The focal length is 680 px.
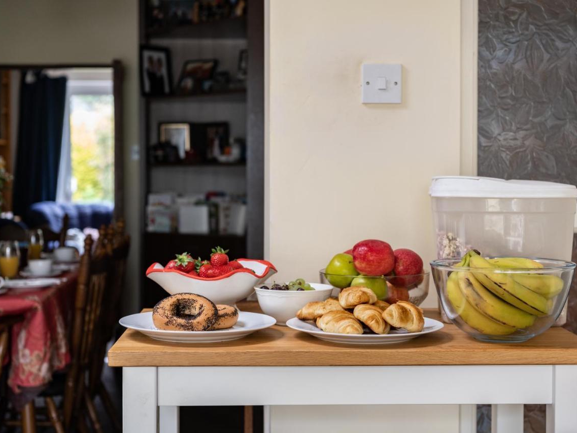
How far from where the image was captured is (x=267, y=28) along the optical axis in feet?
5.09

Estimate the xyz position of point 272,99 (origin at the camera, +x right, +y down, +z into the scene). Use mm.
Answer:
(-37, -266, 1549)

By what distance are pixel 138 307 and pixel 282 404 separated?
3949 millimetres

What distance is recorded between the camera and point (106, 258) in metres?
2.58

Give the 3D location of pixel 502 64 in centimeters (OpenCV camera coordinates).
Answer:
(50, -35, 157)

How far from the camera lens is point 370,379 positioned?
3.42 ft

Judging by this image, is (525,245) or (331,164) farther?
(331,164)

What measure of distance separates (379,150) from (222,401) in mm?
748

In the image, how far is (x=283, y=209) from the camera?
1561 millimetres

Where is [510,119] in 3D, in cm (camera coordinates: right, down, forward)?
(52, -23, 158)

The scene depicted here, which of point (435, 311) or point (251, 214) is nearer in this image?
point (435, 311)

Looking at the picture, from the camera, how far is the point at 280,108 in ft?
5.10

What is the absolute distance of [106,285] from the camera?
269cm

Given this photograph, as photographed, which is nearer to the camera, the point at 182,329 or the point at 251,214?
the point at 182,329

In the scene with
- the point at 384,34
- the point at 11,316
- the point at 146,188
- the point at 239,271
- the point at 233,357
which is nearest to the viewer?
the point at 233,357

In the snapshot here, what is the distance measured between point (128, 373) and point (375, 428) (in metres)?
0.70

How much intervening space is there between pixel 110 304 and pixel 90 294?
50 centimetres

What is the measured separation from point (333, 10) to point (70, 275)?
5.92 feet

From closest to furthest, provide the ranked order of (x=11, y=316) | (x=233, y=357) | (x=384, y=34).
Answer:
(x=233, y=357) → (x=384, y=34) → (x=11, y=316)

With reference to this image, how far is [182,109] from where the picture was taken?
4494 millimetres

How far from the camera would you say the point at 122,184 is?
501 cm

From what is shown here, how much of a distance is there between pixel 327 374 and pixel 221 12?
11.3ft

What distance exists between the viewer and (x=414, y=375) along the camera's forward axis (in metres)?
1.04
